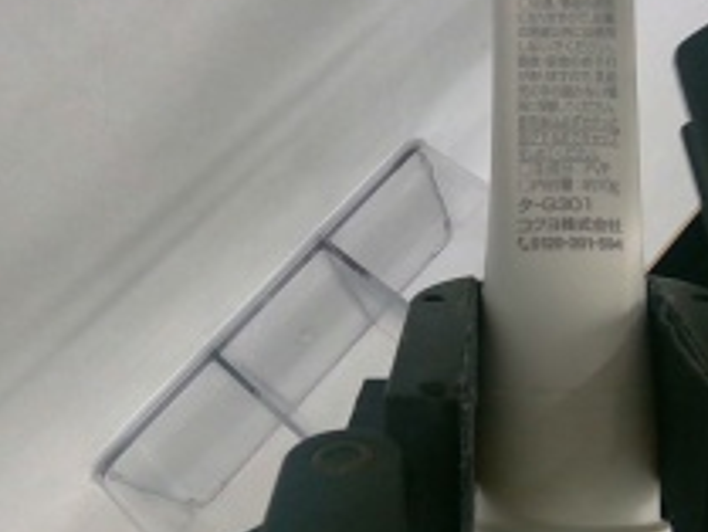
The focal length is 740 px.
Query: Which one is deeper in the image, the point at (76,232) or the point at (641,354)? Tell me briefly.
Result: The point at (76,232).
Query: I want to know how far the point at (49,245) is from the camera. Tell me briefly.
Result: Looks like 6.0 inches.
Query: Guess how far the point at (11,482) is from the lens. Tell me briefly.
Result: Somewhere near 7.1 inches.
